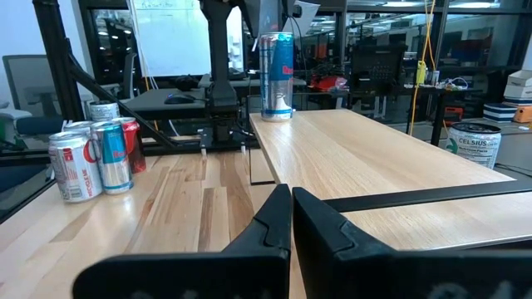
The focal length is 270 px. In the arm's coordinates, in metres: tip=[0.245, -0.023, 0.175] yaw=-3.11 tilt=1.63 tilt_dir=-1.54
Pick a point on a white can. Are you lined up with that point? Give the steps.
White can: pixel (474, 139)
Going straight down, the gripper lands at: (294, 289)
Error right in the picture ≈ 0.247 m
Error up in the picture ≈ 0.228 m
Picture right, in the arm's axes = (cos(yaw), sin(yaw)) = (cos(-3.11), sin(-3.11)) = (-1.000, -0.032)
Picture up, in the arm's axes = (-sin(yaw), cos(yaw)) = (0.032, -1.000)
Move = error right × picture right + error up × picture up = 0.247 × (-1.000, -0.032) + 0.228 × (0.032, -1.000) = (-0.240, -0.236) m
Target = tip + move = (0.245, -0.023) + (-0.240, -0.236) = (0.005, -0.259) m
Length of the move = √((-0.240)² + (-0.236)²) = 0.337 m
Lined up (within 0.02 m)? 0.337 ≥ 0.02, so no
